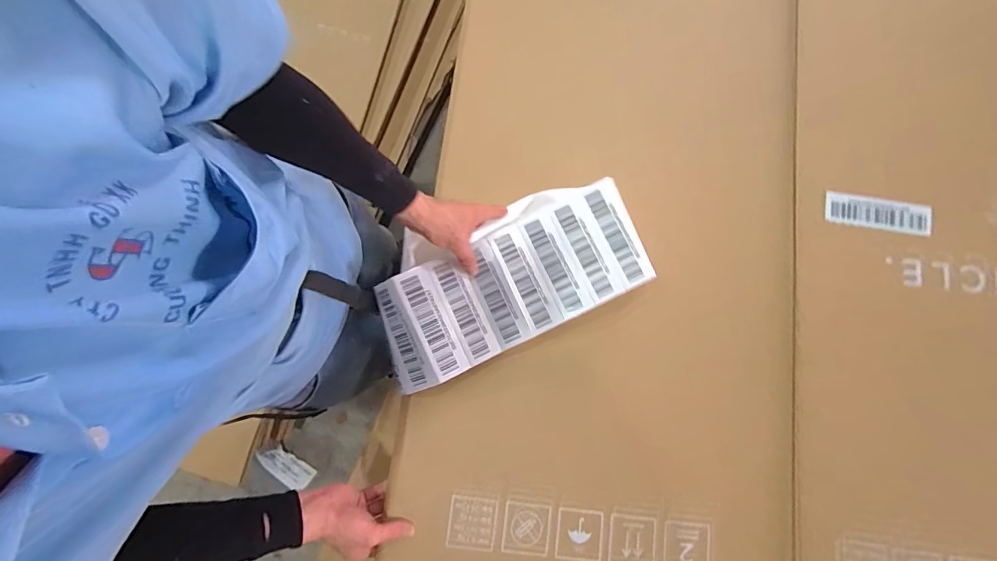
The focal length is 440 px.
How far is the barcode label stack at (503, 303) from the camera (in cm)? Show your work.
Endpoints: (384, 329), (631, 218)
True size ≈ 37.2 cm
Apparent size = √((631 − 384)² + (329 − 218)²) = 271 px
Depth = focal length × true size ÷ apparent size = 440 × 37.2 ÷ 271 = 60.4 cm
